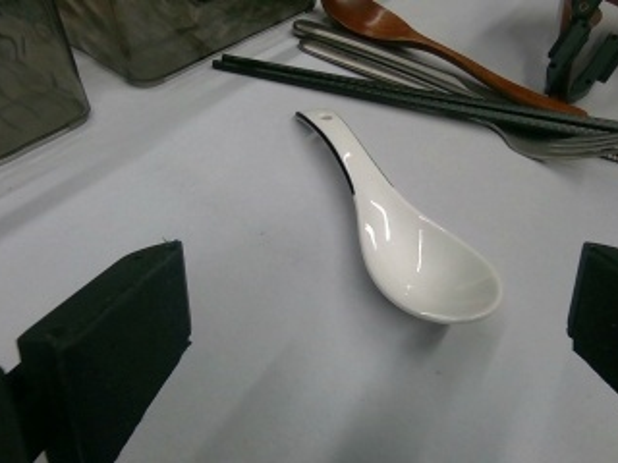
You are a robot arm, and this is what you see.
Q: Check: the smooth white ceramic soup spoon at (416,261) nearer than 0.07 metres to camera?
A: no
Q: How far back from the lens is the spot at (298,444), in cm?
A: 12.1 centimetres
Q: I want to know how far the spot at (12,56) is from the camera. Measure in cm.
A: 15.6 centimetres
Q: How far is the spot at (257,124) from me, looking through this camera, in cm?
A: 20.6 centimetres
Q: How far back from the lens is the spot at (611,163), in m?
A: 0.221 metres
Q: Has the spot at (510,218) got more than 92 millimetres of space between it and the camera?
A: yes
